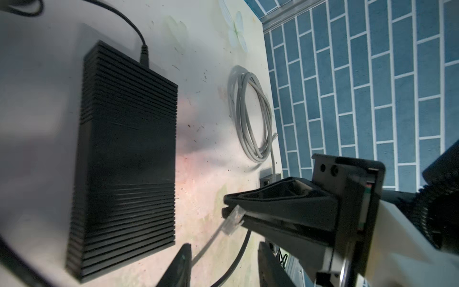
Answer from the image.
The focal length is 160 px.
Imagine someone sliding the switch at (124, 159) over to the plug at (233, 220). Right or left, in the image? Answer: Right.
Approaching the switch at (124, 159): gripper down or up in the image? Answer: Up.
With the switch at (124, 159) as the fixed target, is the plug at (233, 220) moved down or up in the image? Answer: Up.
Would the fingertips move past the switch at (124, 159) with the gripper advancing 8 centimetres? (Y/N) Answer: Y.
